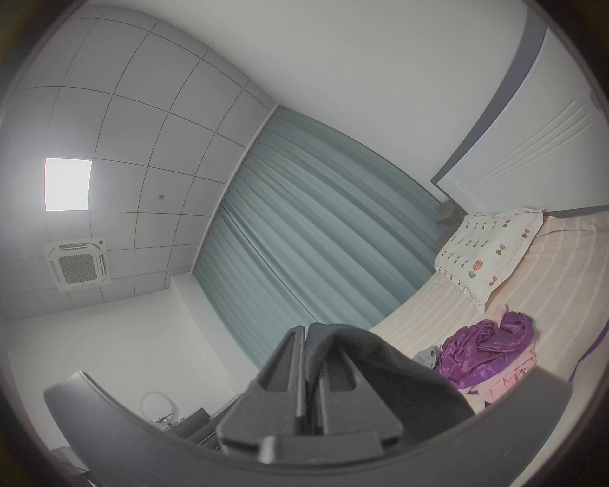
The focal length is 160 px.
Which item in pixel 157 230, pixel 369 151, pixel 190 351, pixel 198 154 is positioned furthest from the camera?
pixel 190 351

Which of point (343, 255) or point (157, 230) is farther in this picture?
point (157, 230)

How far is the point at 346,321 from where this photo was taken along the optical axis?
1.559 m

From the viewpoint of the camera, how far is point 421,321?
699 millimetres

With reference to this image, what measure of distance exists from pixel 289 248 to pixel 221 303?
1.724 meters

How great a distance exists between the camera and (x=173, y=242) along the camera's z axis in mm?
2147

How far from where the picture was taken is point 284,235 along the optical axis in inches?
73.44

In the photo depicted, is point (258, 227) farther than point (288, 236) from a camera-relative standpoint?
Yes

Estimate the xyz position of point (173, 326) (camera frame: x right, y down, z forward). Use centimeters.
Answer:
(-228.3, 143.6, 221.9)

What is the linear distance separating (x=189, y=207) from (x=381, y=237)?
2.434 meters

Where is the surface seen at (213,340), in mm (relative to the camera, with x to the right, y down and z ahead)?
(-1475, 1575, 2236)

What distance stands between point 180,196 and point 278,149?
1402 millimetres

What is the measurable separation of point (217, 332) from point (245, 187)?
2377 millimetres

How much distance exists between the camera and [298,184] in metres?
1.745

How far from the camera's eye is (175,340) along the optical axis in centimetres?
206.4

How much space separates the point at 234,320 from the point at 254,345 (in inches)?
20.52

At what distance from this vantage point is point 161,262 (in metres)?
2.201

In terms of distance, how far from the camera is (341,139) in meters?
1.503

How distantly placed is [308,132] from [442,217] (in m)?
1.608

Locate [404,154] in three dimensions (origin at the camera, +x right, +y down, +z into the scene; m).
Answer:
(0.726, -0.647, 0.984)

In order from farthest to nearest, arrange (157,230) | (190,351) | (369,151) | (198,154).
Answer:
(190,351)
(157,230)
(198,154)
(369,151)

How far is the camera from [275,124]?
1.838 meters

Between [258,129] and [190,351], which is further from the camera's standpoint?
[190,351]
